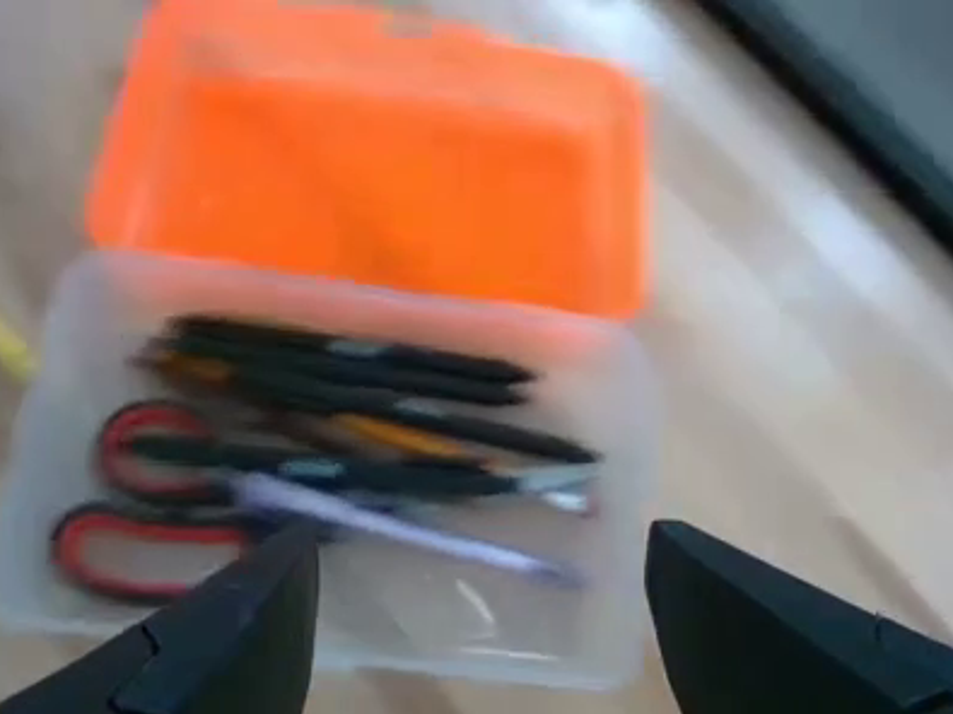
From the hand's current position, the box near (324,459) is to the left.
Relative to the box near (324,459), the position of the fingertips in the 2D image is lower.
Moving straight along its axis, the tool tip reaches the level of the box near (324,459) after 17.0 cm.
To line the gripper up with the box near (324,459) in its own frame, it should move 4.9 cm to the left and 5.4 cm down.
